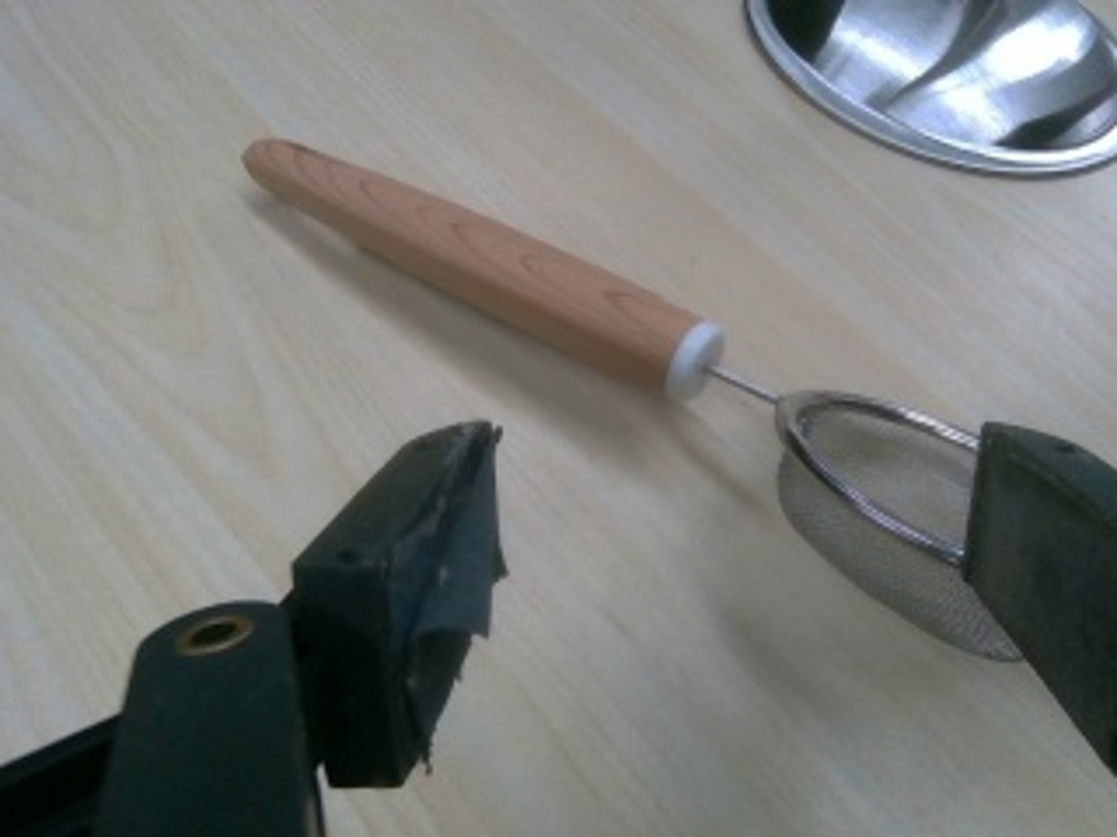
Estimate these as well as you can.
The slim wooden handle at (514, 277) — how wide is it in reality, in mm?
17 millimeters

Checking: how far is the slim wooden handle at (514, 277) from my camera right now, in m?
0.149 meters

